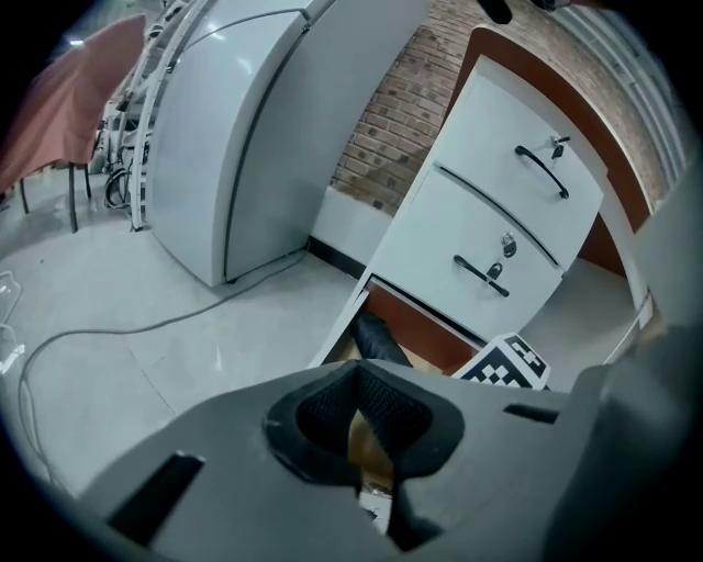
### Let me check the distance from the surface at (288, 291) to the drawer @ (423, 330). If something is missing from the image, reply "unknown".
About 44.1 cm

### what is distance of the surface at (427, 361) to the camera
About 37.1 cm

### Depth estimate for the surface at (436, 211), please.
About 21.0 cm

